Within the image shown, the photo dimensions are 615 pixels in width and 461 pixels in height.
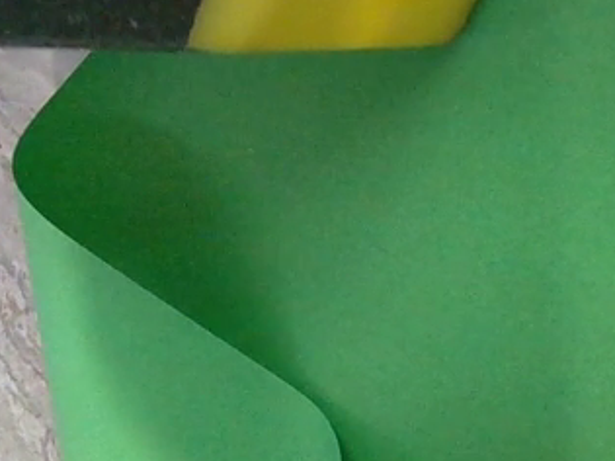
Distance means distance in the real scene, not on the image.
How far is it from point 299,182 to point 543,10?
3.5 centimetres

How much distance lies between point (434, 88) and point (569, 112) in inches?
0.61

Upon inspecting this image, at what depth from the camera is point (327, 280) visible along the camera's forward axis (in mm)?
95

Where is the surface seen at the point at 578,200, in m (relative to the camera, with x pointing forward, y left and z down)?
(0.078, -0.028, -0.003)

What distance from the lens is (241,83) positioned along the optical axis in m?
0.104

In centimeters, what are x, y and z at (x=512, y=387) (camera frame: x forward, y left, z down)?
(8.1, -2.2, 1.7)

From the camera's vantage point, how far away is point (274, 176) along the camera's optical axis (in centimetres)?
10.0

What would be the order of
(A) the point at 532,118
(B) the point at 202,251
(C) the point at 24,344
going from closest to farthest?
(A) the point at 532,118
(B) the point at 202,251
(C) the point at 24,344

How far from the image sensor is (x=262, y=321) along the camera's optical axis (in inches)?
3.92

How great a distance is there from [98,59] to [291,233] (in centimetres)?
4.4

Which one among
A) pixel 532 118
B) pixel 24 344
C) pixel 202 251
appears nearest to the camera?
pixel 532 118

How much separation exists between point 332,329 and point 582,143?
0.036 metres

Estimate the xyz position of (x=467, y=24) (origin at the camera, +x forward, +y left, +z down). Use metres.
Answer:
(0.086, -0.018, -0.022)

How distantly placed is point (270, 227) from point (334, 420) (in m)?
0.026

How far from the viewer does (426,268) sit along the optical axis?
0.087 meters

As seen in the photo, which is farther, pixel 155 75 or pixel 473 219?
pixel 155 75

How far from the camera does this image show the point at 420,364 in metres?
0.087

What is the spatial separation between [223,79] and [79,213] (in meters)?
0.033

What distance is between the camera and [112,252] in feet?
0.379

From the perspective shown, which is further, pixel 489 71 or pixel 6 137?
pixel 6 137

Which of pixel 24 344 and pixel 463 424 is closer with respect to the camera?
pixel 463 424

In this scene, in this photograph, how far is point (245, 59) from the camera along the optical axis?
10.4 cm

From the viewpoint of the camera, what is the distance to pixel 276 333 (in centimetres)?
9.8
